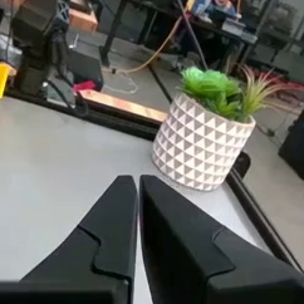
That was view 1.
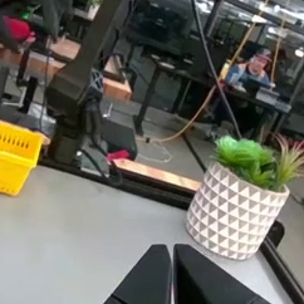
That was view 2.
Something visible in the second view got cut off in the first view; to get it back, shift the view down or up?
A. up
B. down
A
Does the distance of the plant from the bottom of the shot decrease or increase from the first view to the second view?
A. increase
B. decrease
B
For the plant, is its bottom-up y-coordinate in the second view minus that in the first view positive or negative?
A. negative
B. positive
A
